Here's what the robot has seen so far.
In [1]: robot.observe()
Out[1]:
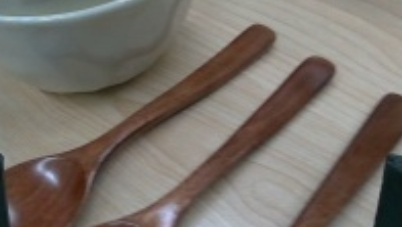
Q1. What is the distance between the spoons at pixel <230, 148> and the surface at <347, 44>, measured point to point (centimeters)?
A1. ~9.3 cm

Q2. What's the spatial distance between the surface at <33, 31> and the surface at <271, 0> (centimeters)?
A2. ~14.8 cm

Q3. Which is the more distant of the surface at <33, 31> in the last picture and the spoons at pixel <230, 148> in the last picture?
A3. The spoons at pixel <230, 148> in the last picture

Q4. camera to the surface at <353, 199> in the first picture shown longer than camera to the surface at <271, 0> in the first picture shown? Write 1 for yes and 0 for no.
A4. 0

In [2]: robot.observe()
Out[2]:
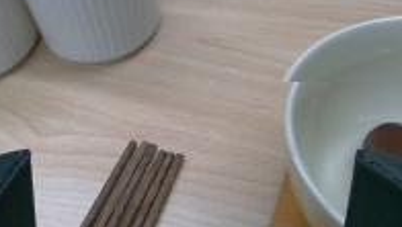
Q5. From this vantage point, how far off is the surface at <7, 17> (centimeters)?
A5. ~27.3 cm

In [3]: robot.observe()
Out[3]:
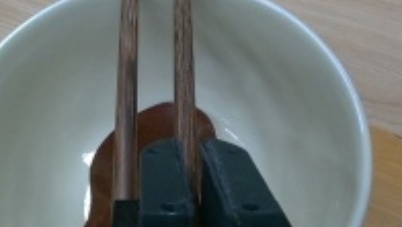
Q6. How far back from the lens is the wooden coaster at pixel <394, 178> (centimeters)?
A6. ~18.5 cm

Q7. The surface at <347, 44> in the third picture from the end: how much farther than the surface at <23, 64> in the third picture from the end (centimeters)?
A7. ~6.5 cm

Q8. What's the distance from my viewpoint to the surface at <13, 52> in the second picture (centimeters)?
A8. ~29.0 cm

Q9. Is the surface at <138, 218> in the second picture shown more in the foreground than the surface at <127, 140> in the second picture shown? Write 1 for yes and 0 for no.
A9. 1

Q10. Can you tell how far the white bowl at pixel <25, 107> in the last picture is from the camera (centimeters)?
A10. ~15.3 cm

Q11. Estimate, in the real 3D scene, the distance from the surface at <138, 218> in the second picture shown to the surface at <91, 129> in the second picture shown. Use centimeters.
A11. ~7.0 cm

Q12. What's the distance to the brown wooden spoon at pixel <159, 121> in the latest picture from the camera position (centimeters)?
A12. ~17.6 cm

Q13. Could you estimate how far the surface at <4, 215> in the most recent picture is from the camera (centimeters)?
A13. ~13.7 cm

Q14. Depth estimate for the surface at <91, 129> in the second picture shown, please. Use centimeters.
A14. ~26.5 cm

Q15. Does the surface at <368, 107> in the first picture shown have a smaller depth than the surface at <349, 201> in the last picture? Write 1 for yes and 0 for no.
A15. 0

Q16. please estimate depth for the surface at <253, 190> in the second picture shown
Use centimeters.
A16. ~23.4 cm

